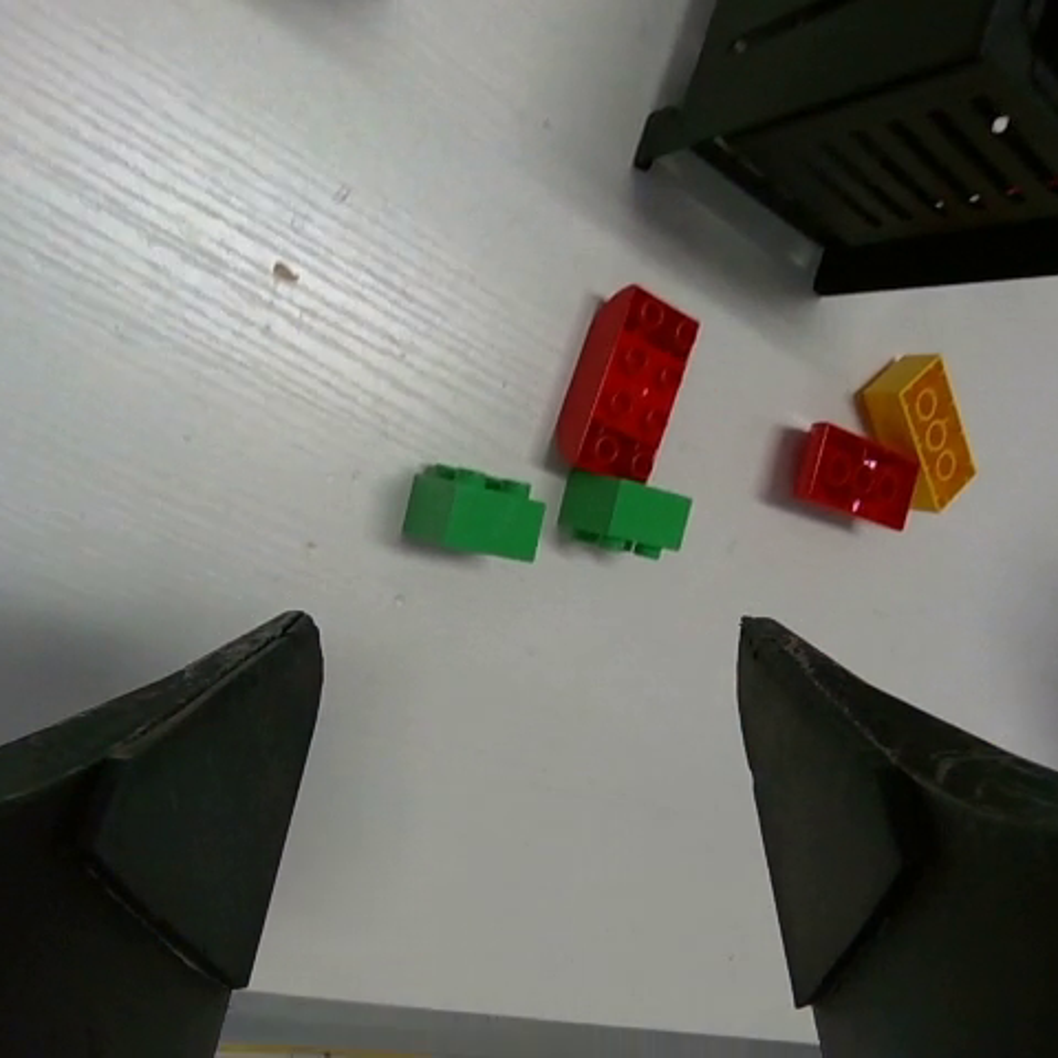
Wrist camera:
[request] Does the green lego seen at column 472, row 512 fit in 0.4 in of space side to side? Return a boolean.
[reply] False
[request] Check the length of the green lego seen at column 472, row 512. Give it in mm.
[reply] Roughly 43 mm
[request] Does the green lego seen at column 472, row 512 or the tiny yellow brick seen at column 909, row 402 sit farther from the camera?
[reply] The tiny yellow brick
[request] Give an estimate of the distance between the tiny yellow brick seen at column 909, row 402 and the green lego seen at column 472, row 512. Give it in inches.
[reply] Roughly 8.5 in
